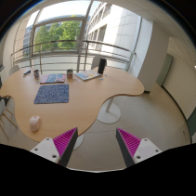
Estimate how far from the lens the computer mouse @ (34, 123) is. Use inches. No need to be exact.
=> 13 inches
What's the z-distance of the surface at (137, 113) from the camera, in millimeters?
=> 1703 millimeters
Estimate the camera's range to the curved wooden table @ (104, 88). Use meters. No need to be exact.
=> 0.81 meters
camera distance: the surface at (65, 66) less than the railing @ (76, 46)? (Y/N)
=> N
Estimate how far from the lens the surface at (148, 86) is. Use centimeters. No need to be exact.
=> 241 centimeters
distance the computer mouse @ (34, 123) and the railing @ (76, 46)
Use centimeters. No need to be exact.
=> 207 centimeters
